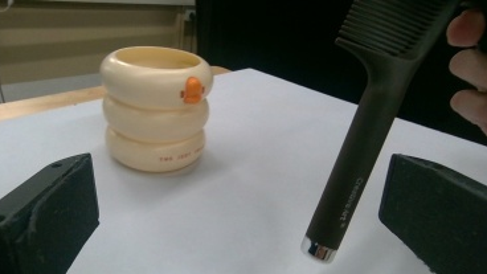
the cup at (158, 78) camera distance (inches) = 9.0
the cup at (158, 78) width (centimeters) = 9.6
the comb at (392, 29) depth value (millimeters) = 133
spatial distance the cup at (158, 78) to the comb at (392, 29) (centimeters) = 15.7
